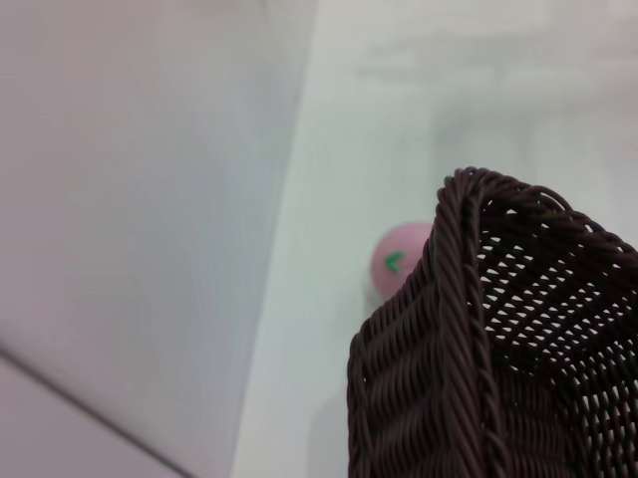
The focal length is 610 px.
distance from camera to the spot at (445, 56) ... 59.7 centimeters
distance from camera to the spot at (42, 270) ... 26.3 centimeters
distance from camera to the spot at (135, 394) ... 32.0 centimeters
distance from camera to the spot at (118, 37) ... 32.5 centimeters
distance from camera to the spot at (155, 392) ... 33.8 centimeters
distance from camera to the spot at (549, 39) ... 57.3 centimeters
